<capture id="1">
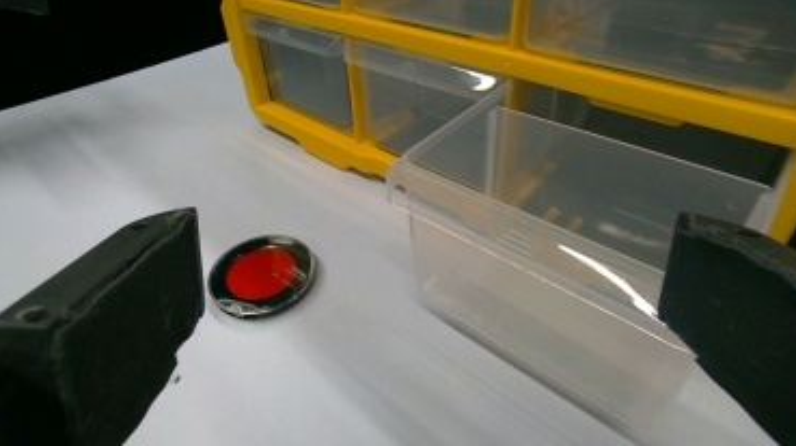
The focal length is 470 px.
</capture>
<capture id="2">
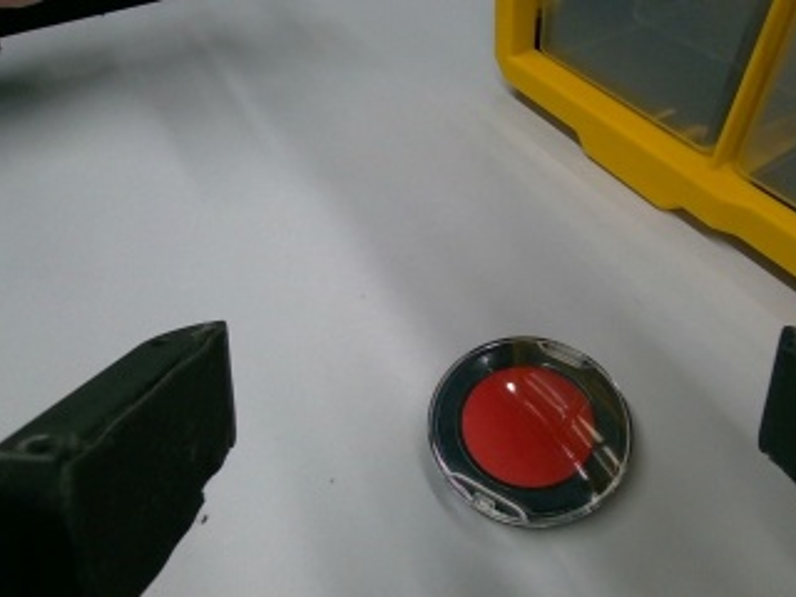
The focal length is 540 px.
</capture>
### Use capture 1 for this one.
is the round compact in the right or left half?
left

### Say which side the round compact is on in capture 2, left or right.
right

